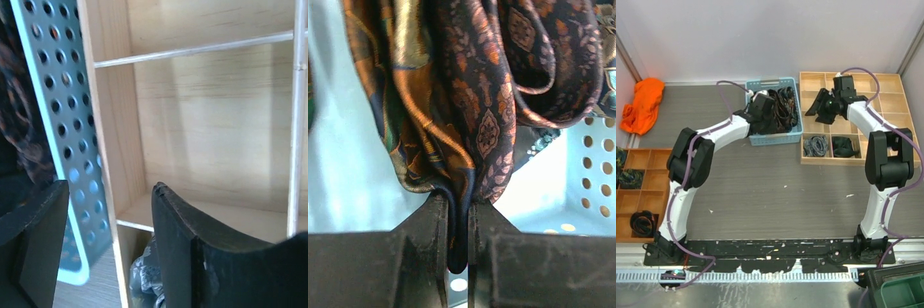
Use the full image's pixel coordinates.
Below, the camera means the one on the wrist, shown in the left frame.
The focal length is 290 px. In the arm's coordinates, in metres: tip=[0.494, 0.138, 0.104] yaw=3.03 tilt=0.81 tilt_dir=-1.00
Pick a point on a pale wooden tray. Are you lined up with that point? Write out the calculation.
Pale wooden tray: at (209, 120)
Where the gripper would land if lowered vertically: (170, 149)
Offset right in the image ≈ 0.026 m
Offset up in the image ≈ 0.024 m
Image right, in the arm's axes = (cos(yaw), sin(yaw)) = (cos(3.03), sin(3.03)) = (-0.994, 0.111)
Image up, in the arm's axes = (-sin(yaw), cos(yaw)) = (-0.111, -0.994)
Move = offset right · image right + offset up · image up = 0.026 · (-0.994, 0.111) + 0.024 · (-0.111, -0.994) = (-0.029, -0.021) m
Goal = tip + move = (0.494, 0.138) + (-0.029, -0.021) = (0.465, 0.117) m
Distance to move = √((-0.029)² + (-0.021)²) = 0.036 m
Lined up (within 0.02 m)? 0.036 ≥ 0.02, so no
